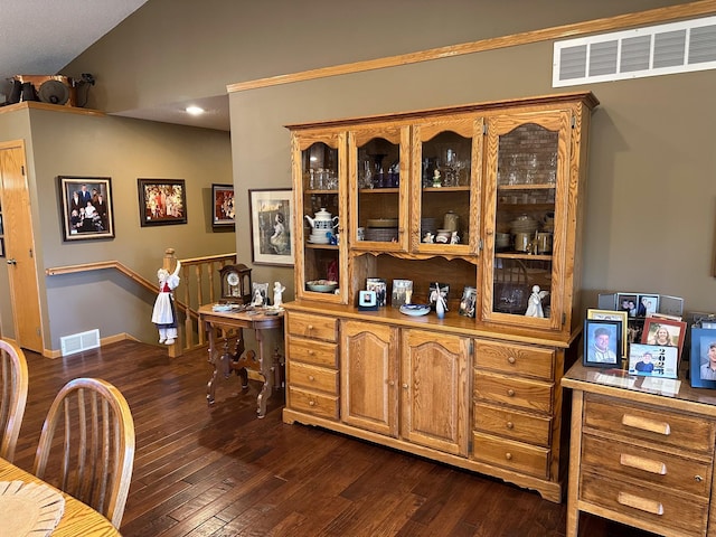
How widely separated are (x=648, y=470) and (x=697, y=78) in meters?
1.88

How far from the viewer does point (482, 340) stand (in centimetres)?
265

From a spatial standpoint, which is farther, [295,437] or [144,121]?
[144,121]

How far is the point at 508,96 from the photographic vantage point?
2.95 metres

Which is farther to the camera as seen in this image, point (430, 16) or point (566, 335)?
point (430, 16)

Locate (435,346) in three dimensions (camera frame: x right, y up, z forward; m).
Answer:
(0.44, -0.44, 2.80)

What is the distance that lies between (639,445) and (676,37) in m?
1.99

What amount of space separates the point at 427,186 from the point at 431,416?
134 cm

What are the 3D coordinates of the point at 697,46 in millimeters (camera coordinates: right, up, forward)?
(1675, 1096, 2434)

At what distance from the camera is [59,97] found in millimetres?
5145

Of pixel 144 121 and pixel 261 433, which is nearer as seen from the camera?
pixel 261 433

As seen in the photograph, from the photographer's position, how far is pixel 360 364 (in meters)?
3.10

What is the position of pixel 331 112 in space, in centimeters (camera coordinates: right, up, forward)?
(-20, 117, 368)

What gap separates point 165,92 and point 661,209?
14.1ft

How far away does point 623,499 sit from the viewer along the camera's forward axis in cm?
208

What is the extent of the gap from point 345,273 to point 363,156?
0.76m

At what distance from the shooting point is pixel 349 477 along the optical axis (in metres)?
2.79

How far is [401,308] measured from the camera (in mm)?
3100

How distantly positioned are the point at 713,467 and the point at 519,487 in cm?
98

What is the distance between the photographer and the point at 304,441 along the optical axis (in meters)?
3.22

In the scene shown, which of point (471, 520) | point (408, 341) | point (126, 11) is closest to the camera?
point (471, 520)

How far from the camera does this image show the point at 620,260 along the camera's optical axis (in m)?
2.71

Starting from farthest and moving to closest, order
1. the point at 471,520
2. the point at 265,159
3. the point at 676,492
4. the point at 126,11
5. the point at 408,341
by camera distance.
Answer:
the point at 126,11, the point at 265,159, the point at 408,341, the point at 471,520, the point at 676,492
